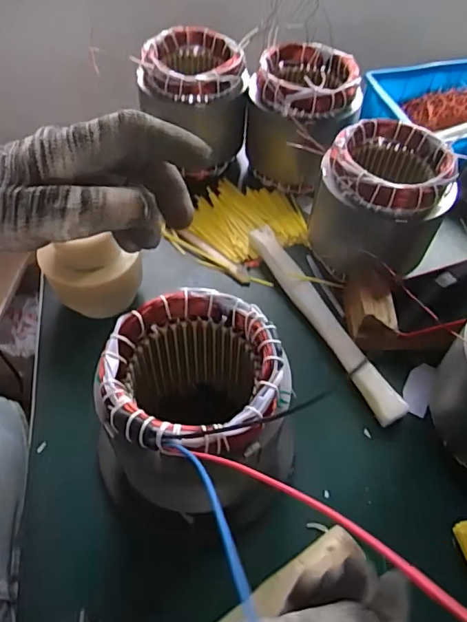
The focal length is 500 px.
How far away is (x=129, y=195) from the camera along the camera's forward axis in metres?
0.25

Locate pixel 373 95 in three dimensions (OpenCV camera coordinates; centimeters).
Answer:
(22.8, -35.0, 80.7)

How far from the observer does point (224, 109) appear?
2.339 feet

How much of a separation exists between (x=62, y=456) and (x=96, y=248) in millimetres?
219

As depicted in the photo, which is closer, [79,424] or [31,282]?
[79,424]

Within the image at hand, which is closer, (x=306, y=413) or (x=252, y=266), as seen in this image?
(x=306, y=413)

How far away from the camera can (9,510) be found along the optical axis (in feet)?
1.74

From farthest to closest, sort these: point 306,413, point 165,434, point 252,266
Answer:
point 252,266
point 306,413
point 165,434

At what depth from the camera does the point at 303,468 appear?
1.684ft

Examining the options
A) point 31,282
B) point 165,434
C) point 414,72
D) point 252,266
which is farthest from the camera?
point 31,282

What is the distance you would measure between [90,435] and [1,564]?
149mm

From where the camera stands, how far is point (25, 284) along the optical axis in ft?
4.12

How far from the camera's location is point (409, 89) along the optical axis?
0.84 m

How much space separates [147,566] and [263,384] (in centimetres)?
26.0

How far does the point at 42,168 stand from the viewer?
0.785 feet

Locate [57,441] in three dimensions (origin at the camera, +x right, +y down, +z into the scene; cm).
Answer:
(-18.2, 13.5, 51.2)

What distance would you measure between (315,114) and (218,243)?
211mm

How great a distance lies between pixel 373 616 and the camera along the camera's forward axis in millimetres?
256

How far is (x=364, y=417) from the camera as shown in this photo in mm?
547

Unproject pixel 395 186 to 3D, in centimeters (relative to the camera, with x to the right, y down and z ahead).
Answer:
(17.2, -13.2, 52.8)

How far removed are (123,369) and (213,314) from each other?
0.295 feet

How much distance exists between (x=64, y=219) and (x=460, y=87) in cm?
85.5

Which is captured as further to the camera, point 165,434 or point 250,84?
point 250,84
